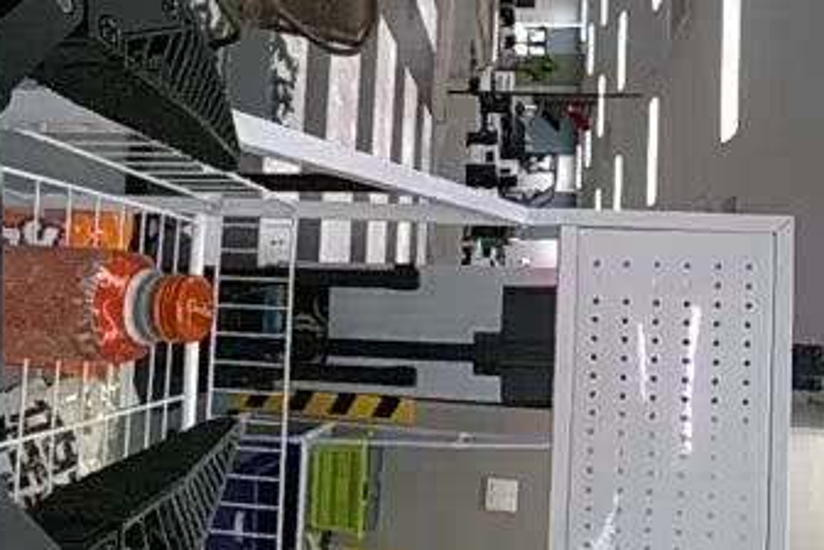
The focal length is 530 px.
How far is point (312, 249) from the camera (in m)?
2.688
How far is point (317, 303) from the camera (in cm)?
212.9
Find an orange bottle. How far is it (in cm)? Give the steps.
Position in the image: (72, 308)
Edges: (109, 251), (109, 364)
Span in the image = 364 - 251 = 113 px
Real span ≈ 5.9 cm
Distance from the camera = focal length · real span / span in the image = 530 · 5.9 / 113 = 27.7 cm
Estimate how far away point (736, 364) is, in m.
0.454
